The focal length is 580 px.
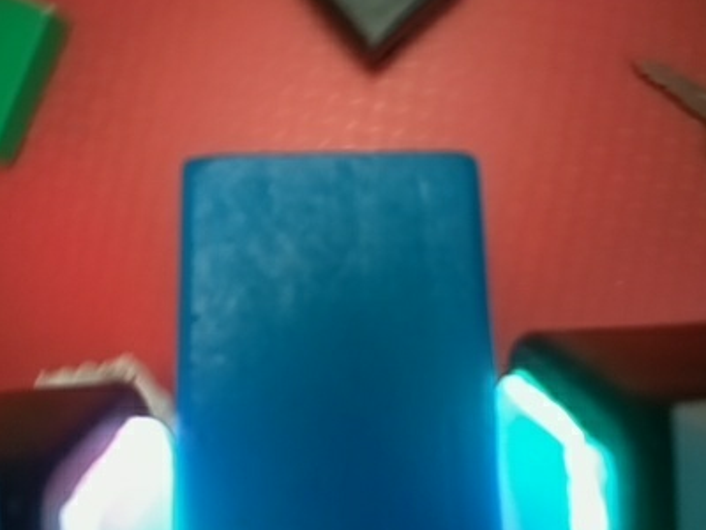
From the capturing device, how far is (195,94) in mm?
205

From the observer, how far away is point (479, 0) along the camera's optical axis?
0.20 metres

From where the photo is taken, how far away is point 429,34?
0.659 feet

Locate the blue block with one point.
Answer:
(334, 370)

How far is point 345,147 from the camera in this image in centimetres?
20.5

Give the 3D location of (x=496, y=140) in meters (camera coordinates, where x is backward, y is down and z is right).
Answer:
(-0.204, -0.044, 0.051)

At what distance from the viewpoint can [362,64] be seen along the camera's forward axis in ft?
0.66

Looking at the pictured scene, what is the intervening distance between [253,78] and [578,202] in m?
0.12

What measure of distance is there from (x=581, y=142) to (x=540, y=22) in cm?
4.5

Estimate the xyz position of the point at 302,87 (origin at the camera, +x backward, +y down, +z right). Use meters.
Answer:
(-0.204, -0.063, -0.018)

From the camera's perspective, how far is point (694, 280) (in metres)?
0.21

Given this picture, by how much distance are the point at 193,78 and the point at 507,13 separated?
0.377 ft

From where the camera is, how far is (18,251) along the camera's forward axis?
0.697ft

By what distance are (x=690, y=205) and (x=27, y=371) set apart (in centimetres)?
25.2

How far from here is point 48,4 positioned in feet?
0.67
